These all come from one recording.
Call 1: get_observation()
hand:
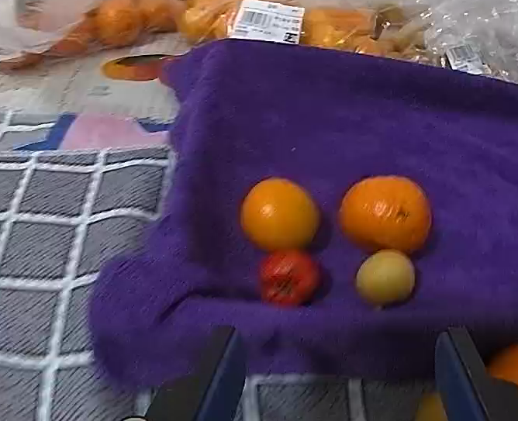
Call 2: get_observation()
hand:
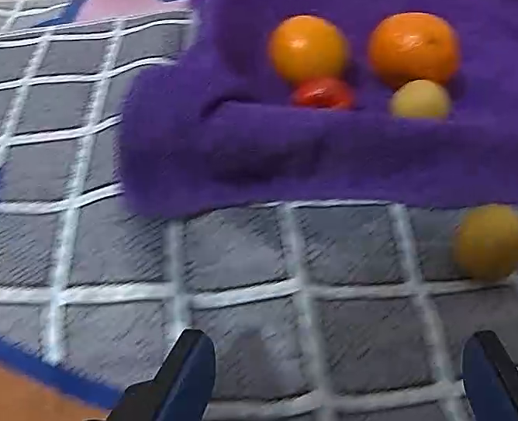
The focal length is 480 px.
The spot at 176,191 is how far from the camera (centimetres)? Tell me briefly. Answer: The scene depth at the spot at 176,191 is 15.8 cm.
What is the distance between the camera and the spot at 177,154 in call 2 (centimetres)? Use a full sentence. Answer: The image puts the spot at 177,154 in call 2 at a depth of 14.8 cm.
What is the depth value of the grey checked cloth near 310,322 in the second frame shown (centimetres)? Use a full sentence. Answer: Measured from the camera, the grey checked cloth near 310,322 in the second frame shown is 14.3 cm away.
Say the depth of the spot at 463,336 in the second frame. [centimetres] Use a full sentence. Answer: The camera sees the spot at 463,336 in the second frame at a depth of 14.2 cm.
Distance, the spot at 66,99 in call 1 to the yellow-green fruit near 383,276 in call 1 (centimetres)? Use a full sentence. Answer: A straight line from the spot at 66,99 in call 1 to the yellow-green fruit near 383,276 in call 1 would be 23.3 cm long.
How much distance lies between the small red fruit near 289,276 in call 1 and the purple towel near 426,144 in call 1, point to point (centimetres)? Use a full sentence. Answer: Taking depth into account, the small red fruit near 289,276 in call 1 and the purple towel near 426,144 in call 1 are 15.7 cm apart.
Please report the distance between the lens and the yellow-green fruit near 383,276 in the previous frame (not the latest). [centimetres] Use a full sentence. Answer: Along the camera's viewing axis, the yellow-green fruit near 383,276 in the previous frame (not the latest) is 19.2 cm out.
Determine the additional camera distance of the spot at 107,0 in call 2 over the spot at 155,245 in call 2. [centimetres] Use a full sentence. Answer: The front-to-back separation from the spot at 155,245 in call 2 back to the spot at 107,0 in call 2 is 10.4 cm.
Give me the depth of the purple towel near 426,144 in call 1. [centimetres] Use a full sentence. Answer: The camera's distance to the purple towel near 426,144 in call 1 comes out to 29.2 cm.
